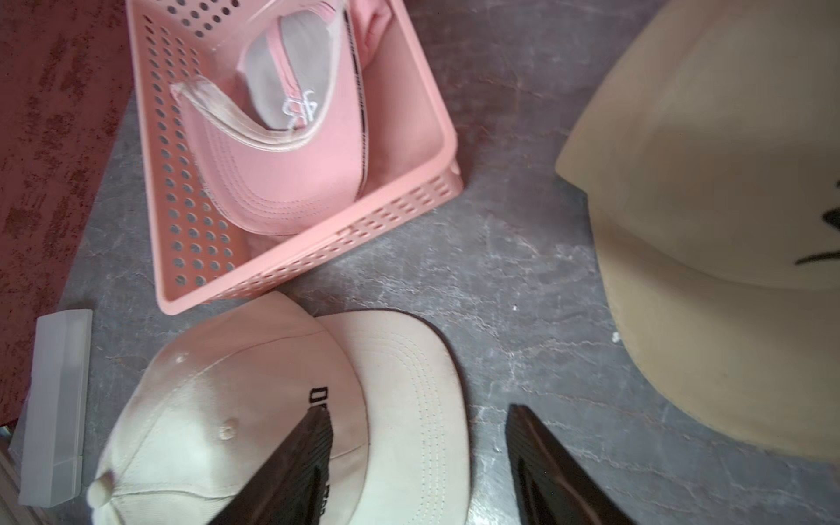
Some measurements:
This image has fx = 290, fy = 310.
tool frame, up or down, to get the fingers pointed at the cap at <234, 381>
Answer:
down
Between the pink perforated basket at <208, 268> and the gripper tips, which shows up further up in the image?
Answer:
the pink perforated basket at <208, 268>
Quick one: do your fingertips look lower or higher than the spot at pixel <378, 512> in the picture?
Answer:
higher
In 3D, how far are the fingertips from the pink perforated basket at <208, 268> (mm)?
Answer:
about 265 mm
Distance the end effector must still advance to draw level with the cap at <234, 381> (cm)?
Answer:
about 6.9 cm
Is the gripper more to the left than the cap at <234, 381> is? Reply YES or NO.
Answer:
NO
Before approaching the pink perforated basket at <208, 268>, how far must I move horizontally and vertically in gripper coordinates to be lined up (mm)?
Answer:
193 mm left, 43 mm down
